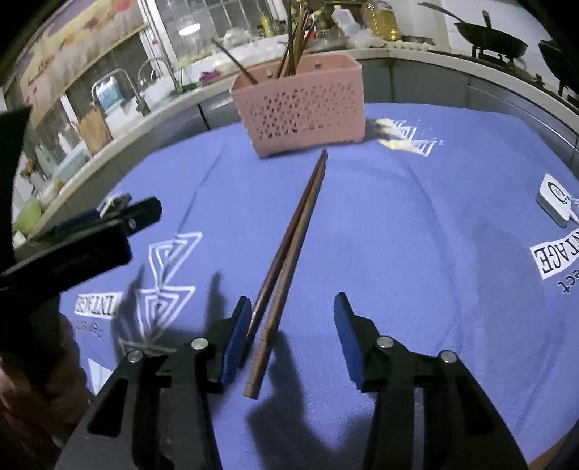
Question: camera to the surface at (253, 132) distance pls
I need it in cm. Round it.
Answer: ~26 cm

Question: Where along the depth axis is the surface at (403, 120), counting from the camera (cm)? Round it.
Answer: ~29 cm

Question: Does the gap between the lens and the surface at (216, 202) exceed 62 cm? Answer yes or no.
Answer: No

